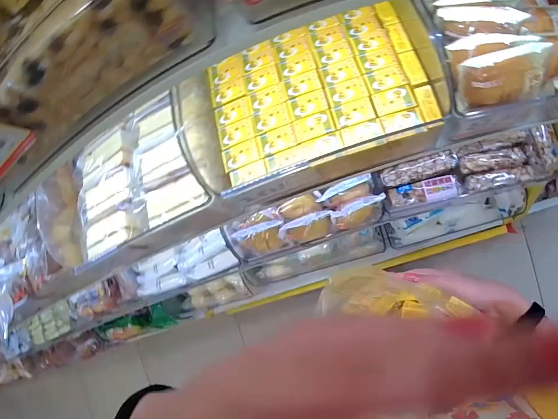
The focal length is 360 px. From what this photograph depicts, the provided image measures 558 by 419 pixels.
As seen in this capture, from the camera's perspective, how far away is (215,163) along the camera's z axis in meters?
0.384

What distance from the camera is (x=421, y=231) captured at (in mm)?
748

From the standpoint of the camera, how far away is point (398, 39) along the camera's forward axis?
0.334 m

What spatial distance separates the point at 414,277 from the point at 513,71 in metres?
0.257

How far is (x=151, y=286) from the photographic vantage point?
0.637 m

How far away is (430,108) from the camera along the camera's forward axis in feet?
1.032

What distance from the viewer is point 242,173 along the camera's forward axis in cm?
37.6

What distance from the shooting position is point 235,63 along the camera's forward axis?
0.408 m

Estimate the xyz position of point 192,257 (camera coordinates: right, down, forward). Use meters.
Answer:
(-0.153, 0.080, 0.615)

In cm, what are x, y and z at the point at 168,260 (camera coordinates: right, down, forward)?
(-20.5, 8.5, 63.6)

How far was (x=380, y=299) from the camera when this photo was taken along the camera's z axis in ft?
1.168

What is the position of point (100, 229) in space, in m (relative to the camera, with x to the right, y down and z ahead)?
(-0.233, 0.015, 0.423)

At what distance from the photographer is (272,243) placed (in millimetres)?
562
